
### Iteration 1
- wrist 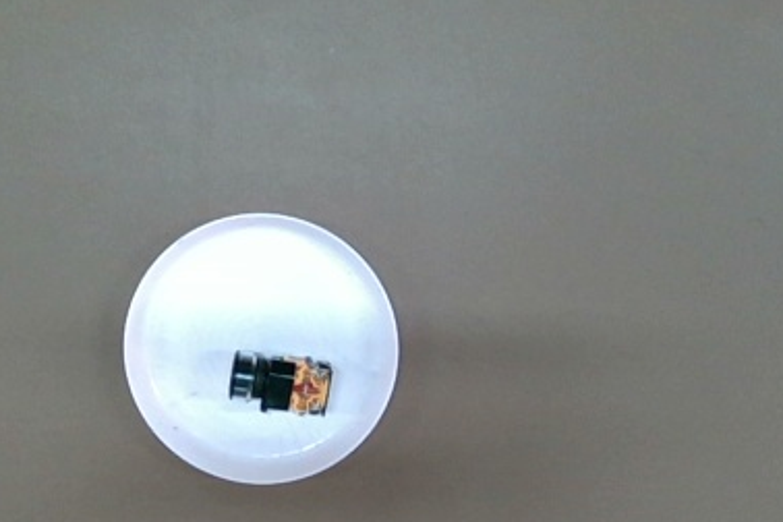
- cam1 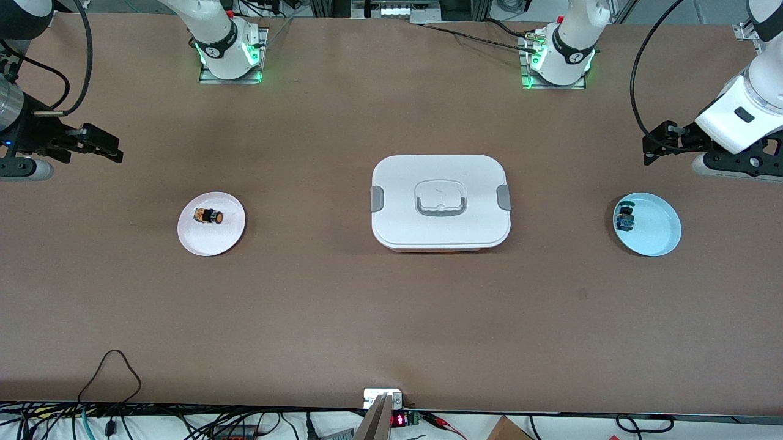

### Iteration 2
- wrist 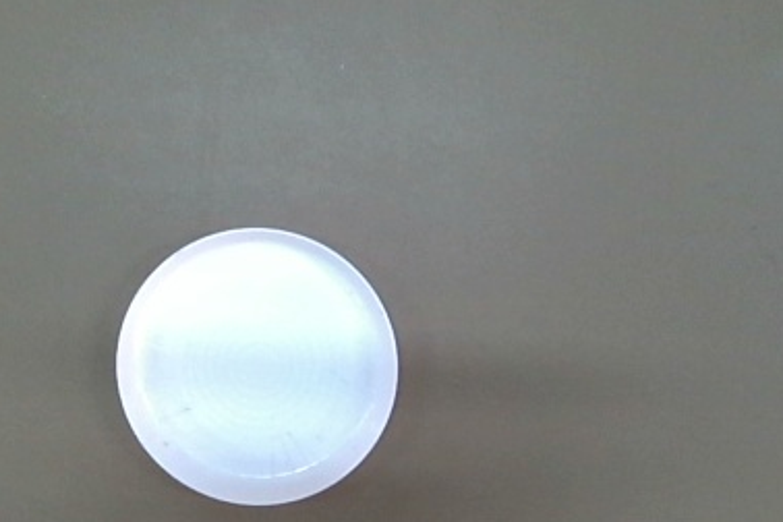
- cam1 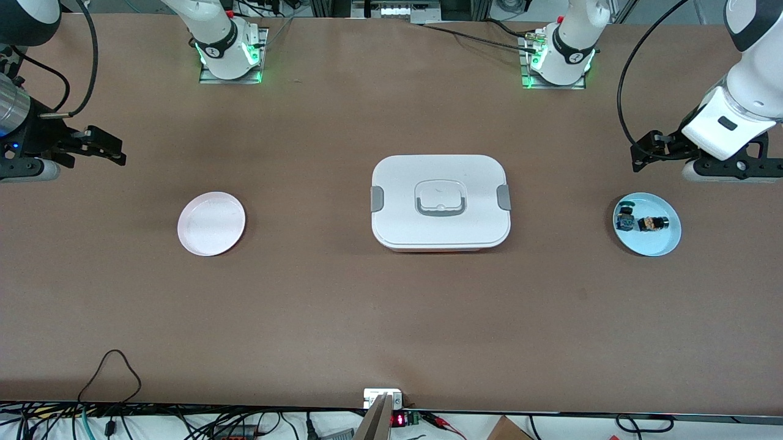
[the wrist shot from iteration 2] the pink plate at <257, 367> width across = 18.7 centimetres
